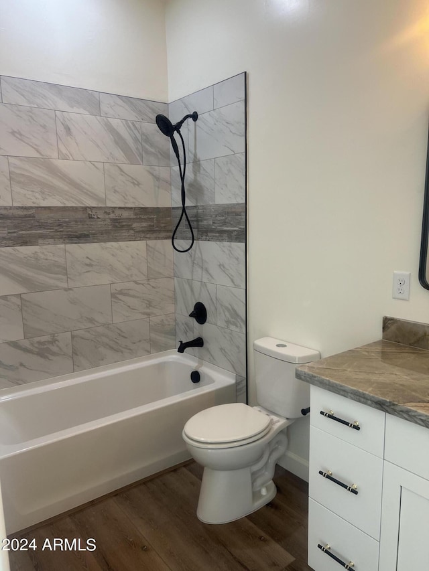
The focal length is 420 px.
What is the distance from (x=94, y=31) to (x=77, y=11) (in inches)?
5.2

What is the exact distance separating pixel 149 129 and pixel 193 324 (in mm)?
1385

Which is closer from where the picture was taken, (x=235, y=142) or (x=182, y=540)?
(x=182, y=540)

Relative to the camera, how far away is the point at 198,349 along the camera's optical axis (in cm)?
298

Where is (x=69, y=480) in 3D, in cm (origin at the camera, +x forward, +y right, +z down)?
(209, -72, 96)

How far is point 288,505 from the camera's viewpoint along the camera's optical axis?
212 cm

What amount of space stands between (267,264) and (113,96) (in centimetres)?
150

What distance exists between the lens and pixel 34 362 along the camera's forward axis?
257 cm

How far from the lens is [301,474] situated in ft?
7.65

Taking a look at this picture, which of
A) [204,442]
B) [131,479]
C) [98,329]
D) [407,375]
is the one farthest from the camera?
[98,329]

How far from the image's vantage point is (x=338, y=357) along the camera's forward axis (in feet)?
5.36

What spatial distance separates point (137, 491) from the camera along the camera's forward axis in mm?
2250

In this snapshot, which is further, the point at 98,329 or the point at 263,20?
the point at 98,329

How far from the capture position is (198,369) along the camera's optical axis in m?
2.90

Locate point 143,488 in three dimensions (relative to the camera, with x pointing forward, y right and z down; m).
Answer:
(2.27, -0.38, 1.10)

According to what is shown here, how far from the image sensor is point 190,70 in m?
2.73

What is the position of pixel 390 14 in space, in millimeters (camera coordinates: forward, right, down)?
(1635, 680, -1050)

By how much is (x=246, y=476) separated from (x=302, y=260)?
110cm

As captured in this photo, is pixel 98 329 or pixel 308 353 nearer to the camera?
pixel 308 353

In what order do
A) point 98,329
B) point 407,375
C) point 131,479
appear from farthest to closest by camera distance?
1. point 98,329
2. point 131,479
3. point 407,375

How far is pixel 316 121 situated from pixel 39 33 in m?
1.67

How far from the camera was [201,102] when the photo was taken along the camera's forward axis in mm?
2658

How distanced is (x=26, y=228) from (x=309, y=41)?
1.81 metres
